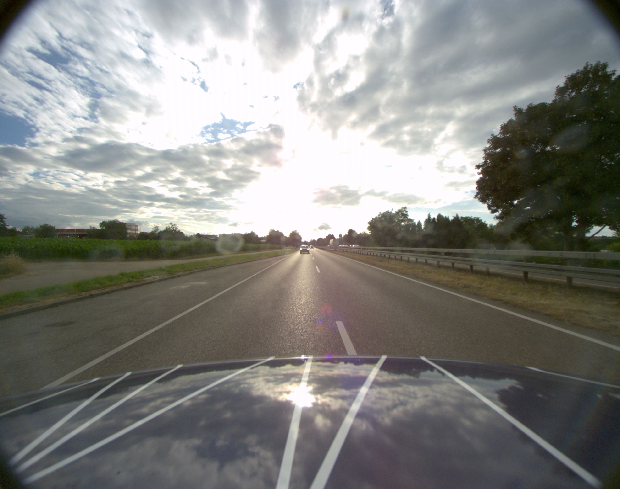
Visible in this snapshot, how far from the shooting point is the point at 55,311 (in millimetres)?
5689

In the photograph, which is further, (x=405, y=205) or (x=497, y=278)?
(x=405, y=205)

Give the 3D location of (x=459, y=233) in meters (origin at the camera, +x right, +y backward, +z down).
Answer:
(26.76, -39.18, -2.42)

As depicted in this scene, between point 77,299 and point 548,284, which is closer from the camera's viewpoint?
point 77,299

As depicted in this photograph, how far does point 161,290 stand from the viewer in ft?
28.2

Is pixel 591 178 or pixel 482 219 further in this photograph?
pixel 482 219

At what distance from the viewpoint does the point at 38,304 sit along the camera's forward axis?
5.81 metres

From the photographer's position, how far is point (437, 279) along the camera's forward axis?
8861 mm

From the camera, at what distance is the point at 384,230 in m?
52.5

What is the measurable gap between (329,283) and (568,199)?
17.7 metres

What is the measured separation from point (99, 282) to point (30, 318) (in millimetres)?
3564

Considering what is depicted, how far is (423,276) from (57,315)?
490 inches

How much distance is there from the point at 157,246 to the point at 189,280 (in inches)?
547

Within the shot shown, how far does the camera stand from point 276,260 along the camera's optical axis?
23.6 m

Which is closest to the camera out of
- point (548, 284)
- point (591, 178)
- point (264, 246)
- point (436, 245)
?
point (548, 284)

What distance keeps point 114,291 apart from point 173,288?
1.81 m

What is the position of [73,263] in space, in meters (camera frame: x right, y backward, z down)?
(-17.65, -16.16, 1.23)

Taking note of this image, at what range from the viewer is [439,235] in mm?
43369

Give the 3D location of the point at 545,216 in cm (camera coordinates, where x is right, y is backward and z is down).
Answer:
(1838, -1712, -236)

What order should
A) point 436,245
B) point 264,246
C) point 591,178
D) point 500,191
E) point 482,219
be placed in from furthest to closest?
point 482,219, point 264,246, point 436,245, point 500,191, point 591,178

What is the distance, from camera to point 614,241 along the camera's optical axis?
61.3 m

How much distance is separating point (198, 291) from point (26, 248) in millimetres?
19261

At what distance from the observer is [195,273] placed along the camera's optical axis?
41.7 feet
